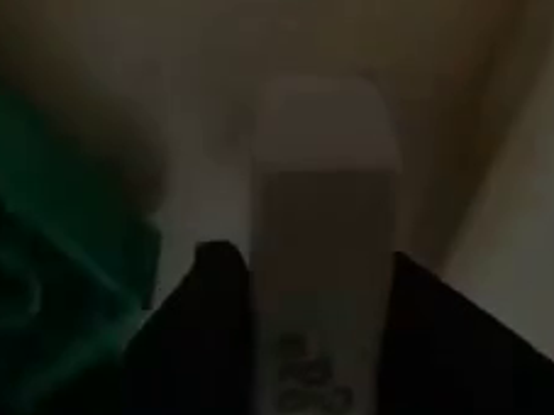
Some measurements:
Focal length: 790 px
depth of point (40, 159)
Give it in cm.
Its depth is about 11.2 centimetres.
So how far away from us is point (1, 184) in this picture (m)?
Point (1, 184) sits about 0.102 metres away.
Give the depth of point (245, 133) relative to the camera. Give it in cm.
Close to 12.3 centimetres.
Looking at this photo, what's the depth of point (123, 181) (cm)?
About 12.7 centimetres.
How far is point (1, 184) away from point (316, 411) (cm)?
That's roughly 4.9 centimetres.
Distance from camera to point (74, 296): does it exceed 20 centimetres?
No.
